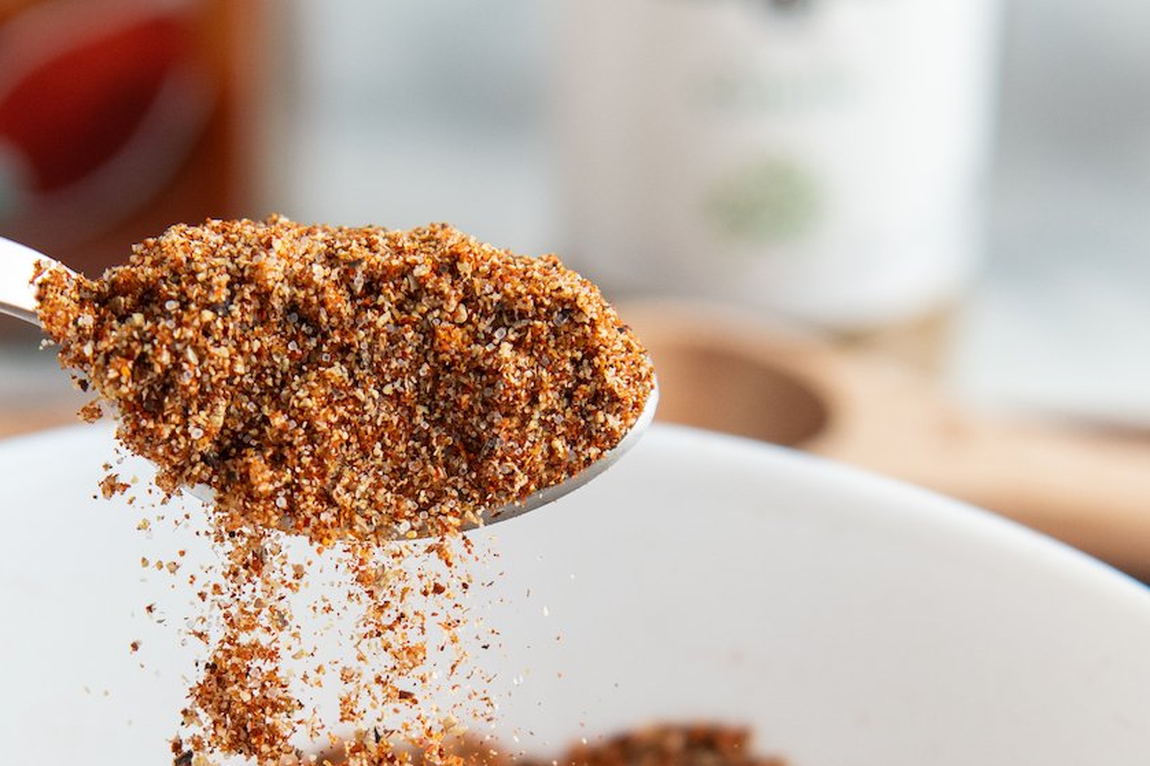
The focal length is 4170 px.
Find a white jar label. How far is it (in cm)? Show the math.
Location: (778, 105)
Opposite edges: (566, 76), (986, 135)
Span in pixels = sqrt((986 - 566)**2 + (135 - 76)**2) = 424 px
Actual span ~ 4.7 cm
Depth = focal length * actual span / span in pixels = 4170 * 4.7 / 424 = 46.2 cm
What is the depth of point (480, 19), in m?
0.571
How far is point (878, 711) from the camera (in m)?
0.369
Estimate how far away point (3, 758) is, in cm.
37.5
